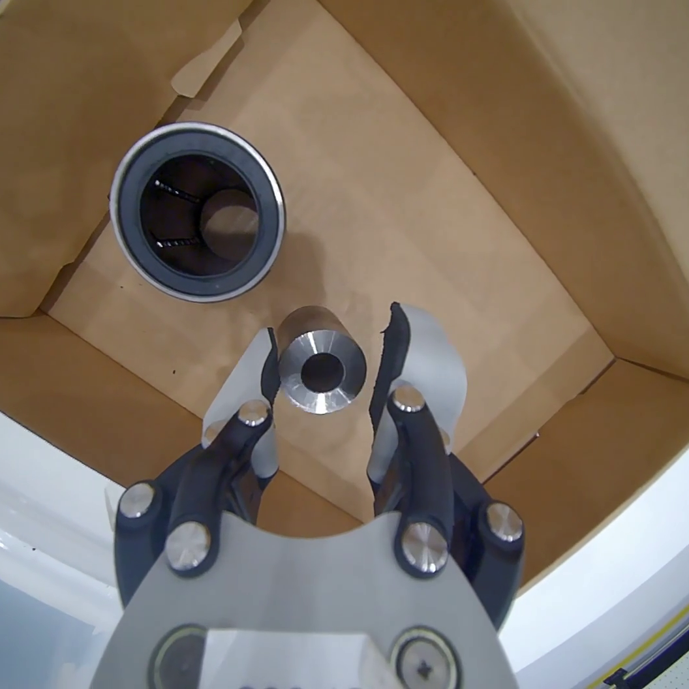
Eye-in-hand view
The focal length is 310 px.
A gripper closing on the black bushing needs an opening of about 0.050m.
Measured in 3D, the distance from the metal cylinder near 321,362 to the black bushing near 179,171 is 0.082m.
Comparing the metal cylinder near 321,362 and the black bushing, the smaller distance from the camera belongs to the black bushing.
